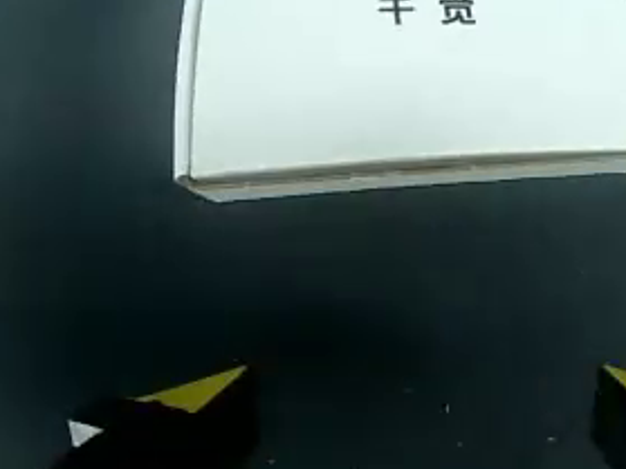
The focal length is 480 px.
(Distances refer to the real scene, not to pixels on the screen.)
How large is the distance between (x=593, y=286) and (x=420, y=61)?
5.10 inches

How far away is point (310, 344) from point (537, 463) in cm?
11.9

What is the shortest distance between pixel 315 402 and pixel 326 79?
132mm

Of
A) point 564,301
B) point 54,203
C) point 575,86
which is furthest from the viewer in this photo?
point 54,203

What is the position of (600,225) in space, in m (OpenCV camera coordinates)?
(0.134, -0.003, 0.193)

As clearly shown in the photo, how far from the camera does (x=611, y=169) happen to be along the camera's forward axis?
7.44 inches

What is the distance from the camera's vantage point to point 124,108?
21.8 cm

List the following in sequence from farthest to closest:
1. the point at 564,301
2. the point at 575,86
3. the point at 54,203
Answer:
the point at 54,203 → the point at 564,301 → the point at 575,86

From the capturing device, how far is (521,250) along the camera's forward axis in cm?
19.5

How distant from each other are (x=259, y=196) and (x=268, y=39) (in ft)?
0.215

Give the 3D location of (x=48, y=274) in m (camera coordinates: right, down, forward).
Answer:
(-0.135, 0.021, 0.211)

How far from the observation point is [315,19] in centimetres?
17.8

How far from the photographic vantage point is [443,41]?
0.569 ft

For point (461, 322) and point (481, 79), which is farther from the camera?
point (461, 322)

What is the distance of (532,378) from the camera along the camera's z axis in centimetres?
18.9

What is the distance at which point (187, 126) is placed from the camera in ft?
0.557

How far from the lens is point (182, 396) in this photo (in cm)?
10.1

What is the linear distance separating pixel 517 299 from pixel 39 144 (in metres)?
0.251

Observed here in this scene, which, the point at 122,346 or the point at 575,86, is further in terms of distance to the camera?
the point at 122,346

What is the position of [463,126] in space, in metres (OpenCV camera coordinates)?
(0.056, -0.041, 0.168)

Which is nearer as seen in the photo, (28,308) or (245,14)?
(245,14)

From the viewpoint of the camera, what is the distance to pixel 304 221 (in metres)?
0.204

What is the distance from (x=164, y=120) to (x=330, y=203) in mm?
90
